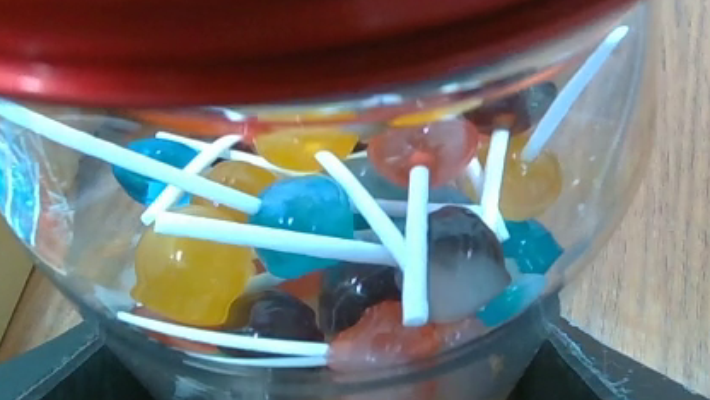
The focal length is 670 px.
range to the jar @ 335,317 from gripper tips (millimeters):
78
